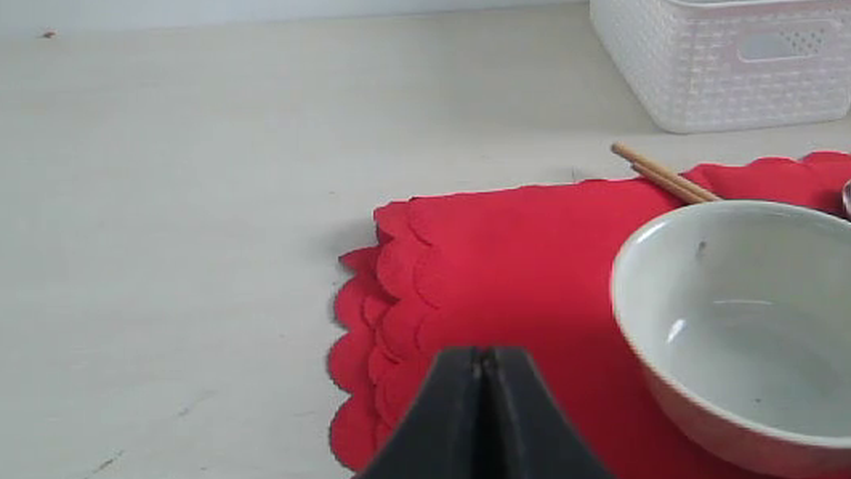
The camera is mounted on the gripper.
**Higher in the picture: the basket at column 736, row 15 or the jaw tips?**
the basket at column 736, row 15

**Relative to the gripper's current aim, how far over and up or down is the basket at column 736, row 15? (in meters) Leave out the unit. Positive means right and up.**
(+0.144, +0.010)

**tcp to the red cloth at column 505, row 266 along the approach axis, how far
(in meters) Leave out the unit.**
0.252

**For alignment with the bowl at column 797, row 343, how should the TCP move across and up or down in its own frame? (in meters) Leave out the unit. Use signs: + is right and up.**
(+0.137, -0.111)

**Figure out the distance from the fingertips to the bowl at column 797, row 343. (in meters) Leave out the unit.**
0.268

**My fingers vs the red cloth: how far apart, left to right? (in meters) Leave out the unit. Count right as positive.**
+0.011

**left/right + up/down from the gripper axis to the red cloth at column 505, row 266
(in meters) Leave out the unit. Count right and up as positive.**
(+0.011, -0.098)

